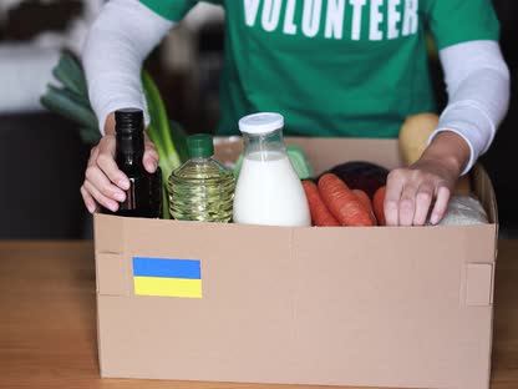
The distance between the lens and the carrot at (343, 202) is 151 centimeters.
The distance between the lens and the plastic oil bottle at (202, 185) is 149 centimeters.
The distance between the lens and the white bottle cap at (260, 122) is 143 centimeters.
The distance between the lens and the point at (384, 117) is 200 centimeters.
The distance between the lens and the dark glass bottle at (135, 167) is 147 centimeters.
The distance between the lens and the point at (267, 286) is 144 centimeters.
